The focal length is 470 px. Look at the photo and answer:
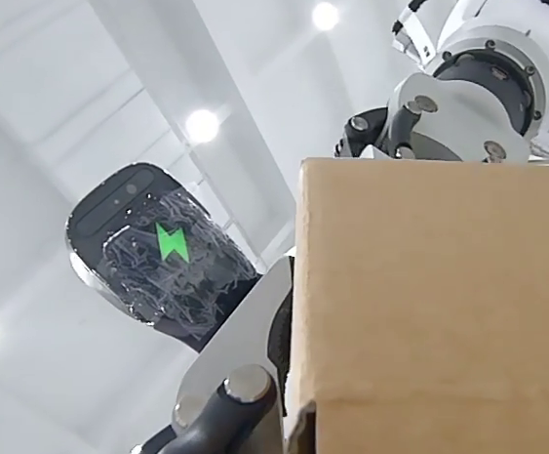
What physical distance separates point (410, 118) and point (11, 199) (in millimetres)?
3380

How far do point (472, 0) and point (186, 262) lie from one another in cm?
38.1

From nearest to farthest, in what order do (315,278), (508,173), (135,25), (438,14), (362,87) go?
(315,278), (508,173), (438,14), (135,25), (362,87)

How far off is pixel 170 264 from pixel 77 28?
10.414 ft

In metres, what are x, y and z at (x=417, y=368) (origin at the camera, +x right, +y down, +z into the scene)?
(0.021, 0.021, 0.067)

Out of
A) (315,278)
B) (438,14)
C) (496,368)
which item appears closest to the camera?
(496,368)

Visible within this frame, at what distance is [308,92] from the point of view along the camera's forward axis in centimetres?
433.4

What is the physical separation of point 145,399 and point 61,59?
94.74 inches

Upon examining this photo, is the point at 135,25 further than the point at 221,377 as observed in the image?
Yes

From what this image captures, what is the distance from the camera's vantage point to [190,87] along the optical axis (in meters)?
3.801

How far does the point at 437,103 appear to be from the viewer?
218 millimetres

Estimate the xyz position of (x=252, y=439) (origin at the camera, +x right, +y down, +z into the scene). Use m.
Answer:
(-0.005, 0.037, 0.081)

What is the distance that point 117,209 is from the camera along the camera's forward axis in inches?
21.68

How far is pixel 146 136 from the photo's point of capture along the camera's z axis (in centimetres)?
346.8

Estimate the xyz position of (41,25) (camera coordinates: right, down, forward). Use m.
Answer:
(-1.396, -1.201, 3.109)

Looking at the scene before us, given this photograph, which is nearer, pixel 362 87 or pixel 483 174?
pixel 483 174

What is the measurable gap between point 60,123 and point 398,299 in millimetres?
3423

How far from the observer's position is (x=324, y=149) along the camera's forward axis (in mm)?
4482

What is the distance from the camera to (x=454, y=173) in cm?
11.9

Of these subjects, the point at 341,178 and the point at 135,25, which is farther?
the point at 135,25

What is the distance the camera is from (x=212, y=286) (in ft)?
1.765

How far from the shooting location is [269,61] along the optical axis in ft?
13.453

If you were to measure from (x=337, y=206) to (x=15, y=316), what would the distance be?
11.582 feet
